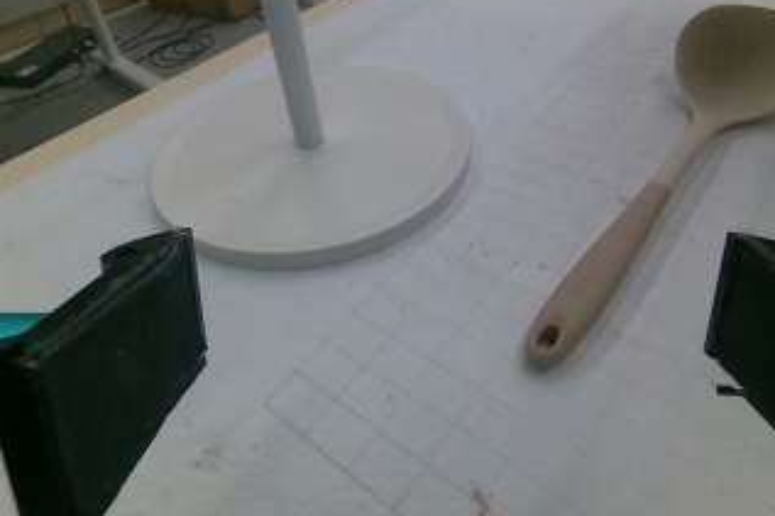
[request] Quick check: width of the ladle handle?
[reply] 20 mm
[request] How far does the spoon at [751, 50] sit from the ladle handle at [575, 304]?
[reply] 252 mm
